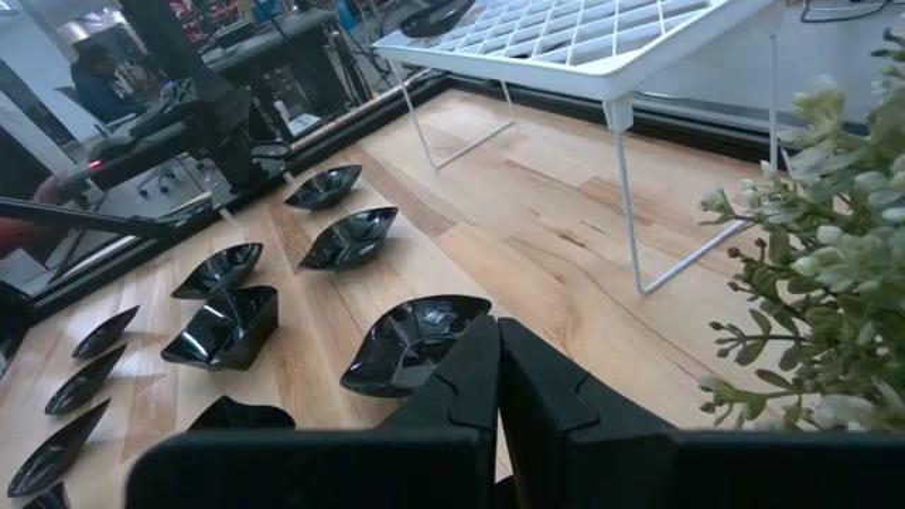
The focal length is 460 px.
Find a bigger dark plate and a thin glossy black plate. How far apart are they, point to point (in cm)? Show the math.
Bigger dark plate: at (218, 344), depth ≈ 41.9 cm
Thin glossy black plate: at (413, 337), depth ≈ 31.3 cm
Gap in the image plane ≈ 19.1 cm
Depth gap = 41.9 - 31.3 = 10.6 cm
Distance = √(gap in the image plane² + depth gap²) = √(19.1² + 10.6²) = 21.8 cm
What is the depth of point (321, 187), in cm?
60.9
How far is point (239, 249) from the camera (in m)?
0.55
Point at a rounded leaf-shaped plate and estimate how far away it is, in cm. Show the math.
Position in the image: (221, 273)
Edge pixels: (173, 296), (262, 252)
Span in pixels = √((262 - 173)² + (296 - 252)²) = 99 px
True span ≈ 10.9 cm
Distance = focal length × true span / span in pixels = 460 × 10.9 / 99 = 50.6 cm
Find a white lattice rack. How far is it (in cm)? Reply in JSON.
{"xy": [583, 48], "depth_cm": 26.5}
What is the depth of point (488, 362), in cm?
8.0
